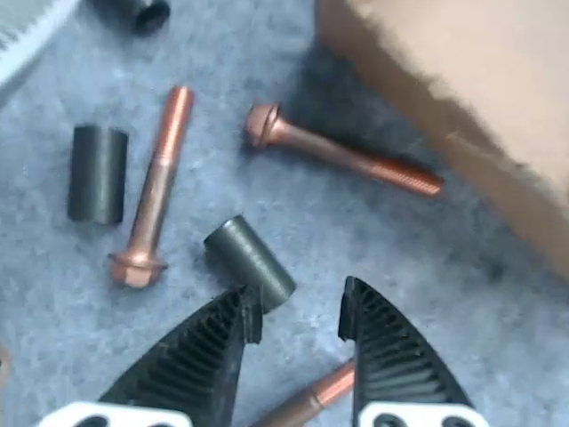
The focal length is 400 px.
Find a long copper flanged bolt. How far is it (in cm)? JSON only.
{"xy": [151, 191], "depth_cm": 14.3}
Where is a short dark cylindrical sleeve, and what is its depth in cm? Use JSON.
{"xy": [249, 262], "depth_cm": 13.7}
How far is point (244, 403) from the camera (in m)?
0.153
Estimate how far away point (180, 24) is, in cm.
15.3
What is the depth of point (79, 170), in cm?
13.8
